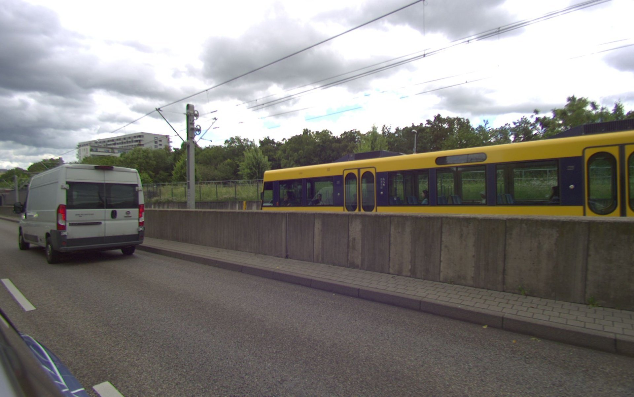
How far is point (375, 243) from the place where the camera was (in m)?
5.97

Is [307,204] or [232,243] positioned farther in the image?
[307,204]

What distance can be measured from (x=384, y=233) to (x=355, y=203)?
6.49 meters

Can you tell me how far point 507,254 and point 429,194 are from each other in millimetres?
7758

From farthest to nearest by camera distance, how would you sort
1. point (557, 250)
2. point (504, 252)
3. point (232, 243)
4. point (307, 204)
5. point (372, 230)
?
point (307, 204) > point (232, 243) > point (372, 230) > point (504, 252) > point (557, 250)

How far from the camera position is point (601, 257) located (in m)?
3.98

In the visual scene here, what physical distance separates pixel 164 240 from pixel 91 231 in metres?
1.54

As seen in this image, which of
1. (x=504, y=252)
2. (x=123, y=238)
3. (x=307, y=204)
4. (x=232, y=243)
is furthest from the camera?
(x=307, y=204)

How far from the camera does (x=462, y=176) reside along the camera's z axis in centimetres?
993

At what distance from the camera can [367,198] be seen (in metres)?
12.0

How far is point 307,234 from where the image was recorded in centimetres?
712

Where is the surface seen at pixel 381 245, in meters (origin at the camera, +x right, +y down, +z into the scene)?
(1.24, 0.84, 5.89)

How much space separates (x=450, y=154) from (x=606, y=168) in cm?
363

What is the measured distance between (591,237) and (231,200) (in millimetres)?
22736

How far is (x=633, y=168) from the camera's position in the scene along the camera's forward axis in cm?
752

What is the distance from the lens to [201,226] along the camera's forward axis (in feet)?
32.6

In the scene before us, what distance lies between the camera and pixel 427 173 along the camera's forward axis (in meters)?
13.0

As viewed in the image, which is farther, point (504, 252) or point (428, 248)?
point (428, 248)

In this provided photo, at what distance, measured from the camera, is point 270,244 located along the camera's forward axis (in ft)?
25.8

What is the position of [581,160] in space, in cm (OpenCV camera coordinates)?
(816, -108, 997)

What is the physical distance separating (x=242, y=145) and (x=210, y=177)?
13776 millimetres

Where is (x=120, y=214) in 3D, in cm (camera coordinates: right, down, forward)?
(-440, 38, 756)

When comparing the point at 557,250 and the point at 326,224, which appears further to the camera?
the point at 326,224
